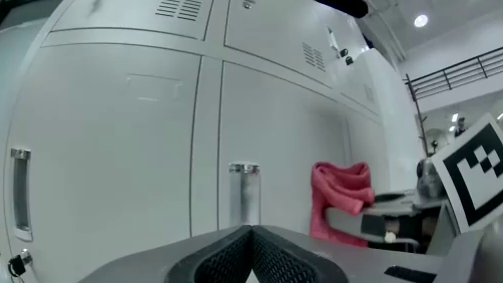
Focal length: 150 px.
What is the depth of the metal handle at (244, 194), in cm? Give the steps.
Actual span: about 3.9 cm
Edge pixels: (229, 194), (260, 194)
Apparent span = 260 - 229 = 31 px
Depth = focal length * actual span / apparent span = 150 * 3.9 / 31 = 18.9 cm
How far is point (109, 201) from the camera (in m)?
0.120
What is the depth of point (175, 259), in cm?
6.2
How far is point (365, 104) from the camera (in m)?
0.383
